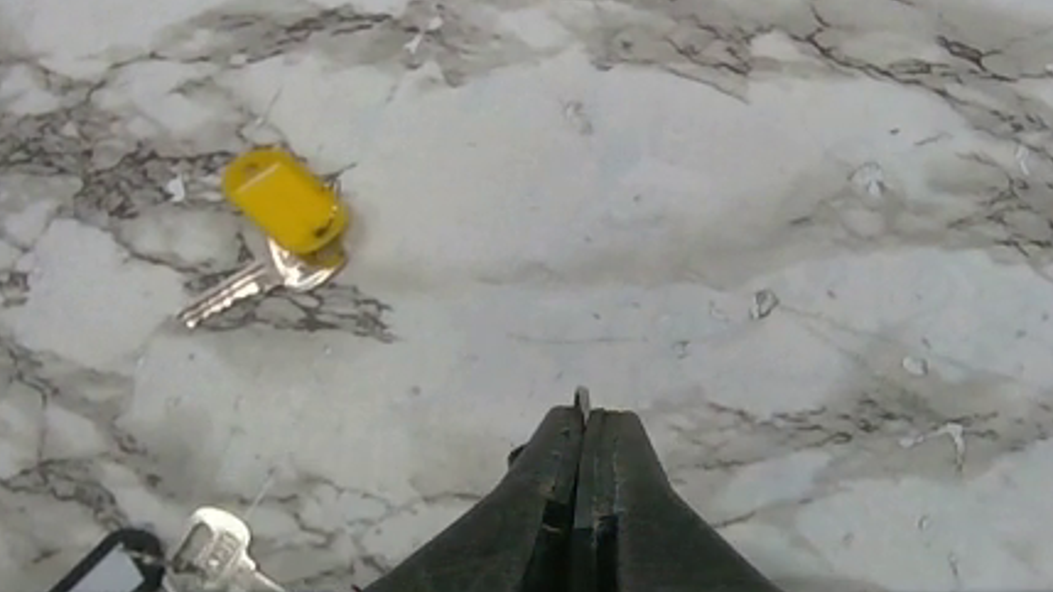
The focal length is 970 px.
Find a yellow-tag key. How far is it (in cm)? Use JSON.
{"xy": [271, 187], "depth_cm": 28.5}
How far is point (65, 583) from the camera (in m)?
0.26
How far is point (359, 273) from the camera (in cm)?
27.8
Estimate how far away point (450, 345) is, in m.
0.27
